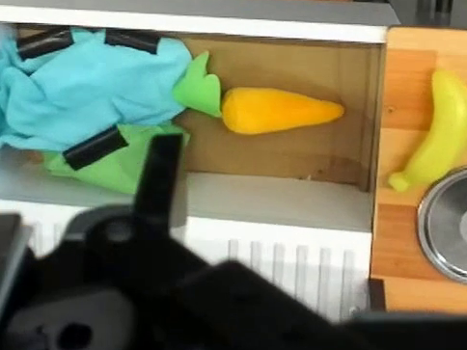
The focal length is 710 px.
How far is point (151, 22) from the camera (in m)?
0.579
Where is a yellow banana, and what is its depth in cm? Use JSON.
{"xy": [442, 132], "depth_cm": 51.5}
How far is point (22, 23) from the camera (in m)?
0.653
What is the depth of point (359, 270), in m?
0.568
